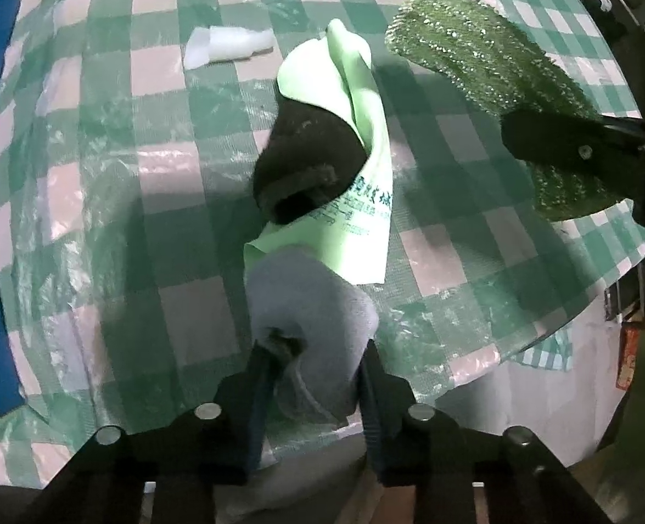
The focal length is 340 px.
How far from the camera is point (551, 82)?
83mm

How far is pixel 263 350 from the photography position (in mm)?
102

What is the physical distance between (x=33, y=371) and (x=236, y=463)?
137mm

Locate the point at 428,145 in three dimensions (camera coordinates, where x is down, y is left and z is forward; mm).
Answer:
(-70, -64, 187)

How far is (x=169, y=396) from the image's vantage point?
0.421 ft

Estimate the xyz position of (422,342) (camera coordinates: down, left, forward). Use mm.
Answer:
(39, -48, 154)

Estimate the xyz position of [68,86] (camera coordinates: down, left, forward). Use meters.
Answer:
(-0.094, 0.134, 0.123)

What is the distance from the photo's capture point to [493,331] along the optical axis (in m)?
0.16

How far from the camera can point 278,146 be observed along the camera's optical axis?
0.12 meters

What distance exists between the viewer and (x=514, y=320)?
6.33 inches

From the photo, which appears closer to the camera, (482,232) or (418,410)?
(418,410)

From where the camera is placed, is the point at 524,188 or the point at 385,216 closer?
the point at 385,216

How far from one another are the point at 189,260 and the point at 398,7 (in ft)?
0.77

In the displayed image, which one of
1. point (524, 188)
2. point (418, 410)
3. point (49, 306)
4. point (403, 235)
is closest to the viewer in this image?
point (418, 410)

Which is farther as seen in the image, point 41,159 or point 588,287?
point 588,287

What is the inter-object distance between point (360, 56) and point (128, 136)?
0.418 feet

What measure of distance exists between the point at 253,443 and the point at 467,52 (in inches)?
5.35

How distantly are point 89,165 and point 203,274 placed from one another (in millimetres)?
79

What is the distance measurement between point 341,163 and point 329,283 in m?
0.04

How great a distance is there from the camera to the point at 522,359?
25.51 inches

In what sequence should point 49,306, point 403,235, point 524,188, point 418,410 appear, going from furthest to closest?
1. point 524,188
2. point 403,235
3. point 49,306
4. point 418,410

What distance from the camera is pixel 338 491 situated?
267mm

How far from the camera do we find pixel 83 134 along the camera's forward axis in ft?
0.42
